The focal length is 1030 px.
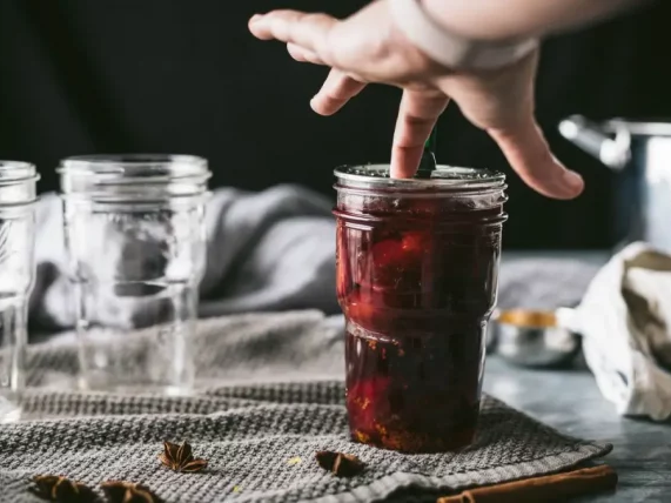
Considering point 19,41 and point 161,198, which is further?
point 19,41

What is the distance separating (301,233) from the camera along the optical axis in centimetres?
121

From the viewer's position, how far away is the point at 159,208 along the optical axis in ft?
3.04

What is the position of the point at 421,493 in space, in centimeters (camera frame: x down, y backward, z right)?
(15, -65, 5)

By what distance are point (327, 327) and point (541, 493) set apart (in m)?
0.43

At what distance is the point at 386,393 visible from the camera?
0.72 m

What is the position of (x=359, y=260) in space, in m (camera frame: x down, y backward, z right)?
(0.01, -0.71, 0.02)

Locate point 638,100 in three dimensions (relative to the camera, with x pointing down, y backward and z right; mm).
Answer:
(-237, -1616, 476)

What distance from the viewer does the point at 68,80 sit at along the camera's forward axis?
4.72ft

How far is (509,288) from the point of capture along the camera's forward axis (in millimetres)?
1194

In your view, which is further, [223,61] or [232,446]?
[223,61]

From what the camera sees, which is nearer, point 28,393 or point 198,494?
point 198,494

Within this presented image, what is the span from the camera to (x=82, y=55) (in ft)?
4.74

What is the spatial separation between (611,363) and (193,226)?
0.39 meters

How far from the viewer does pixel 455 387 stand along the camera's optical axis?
72cm

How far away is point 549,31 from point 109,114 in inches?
41.2

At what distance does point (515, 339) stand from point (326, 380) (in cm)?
22

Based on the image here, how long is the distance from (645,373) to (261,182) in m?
0.82

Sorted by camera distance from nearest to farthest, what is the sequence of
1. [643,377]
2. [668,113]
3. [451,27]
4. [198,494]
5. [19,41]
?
[451,27]
[198,494]
[643,377]
[19,41]
[668,113]

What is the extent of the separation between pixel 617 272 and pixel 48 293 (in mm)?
572

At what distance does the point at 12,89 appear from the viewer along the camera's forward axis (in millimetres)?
1391

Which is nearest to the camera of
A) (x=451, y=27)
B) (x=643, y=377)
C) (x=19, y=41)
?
(x=451, y=27)

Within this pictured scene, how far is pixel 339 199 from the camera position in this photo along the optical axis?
0.74m
